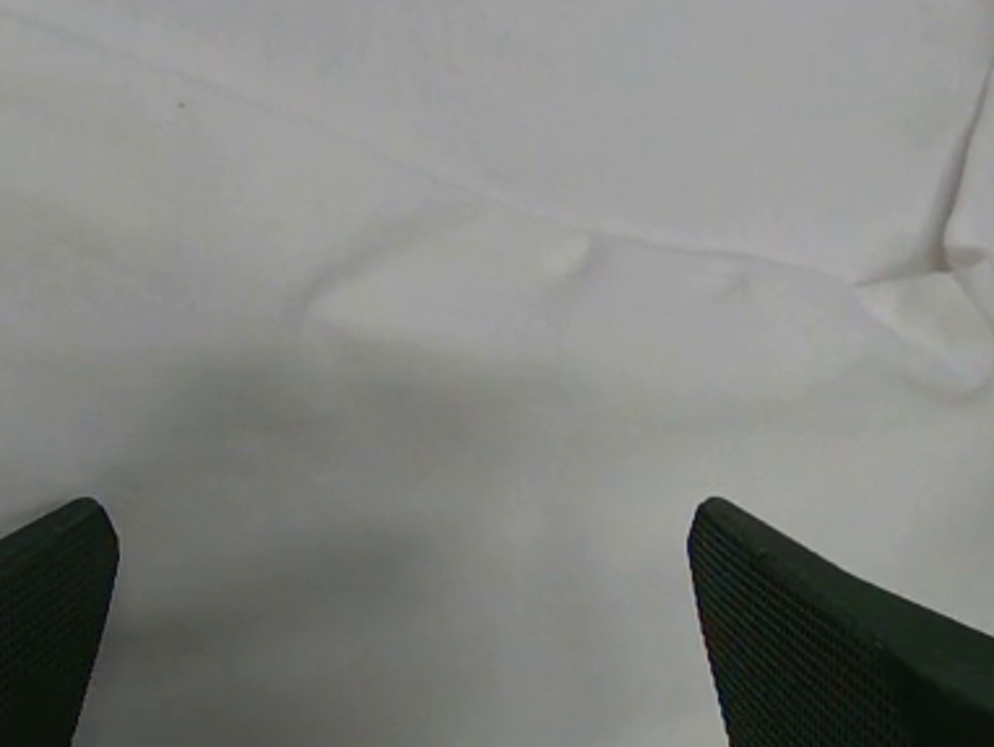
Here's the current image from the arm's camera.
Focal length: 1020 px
How deep is the white cloth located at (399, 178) relative to the fingertips, in the gripper's pointing direction? Give it in meters. No need to be exact. Answer in a sentence.
Projected onto the approach axis, the distance from the fingertips to the white cloth comes to 0.07 m.
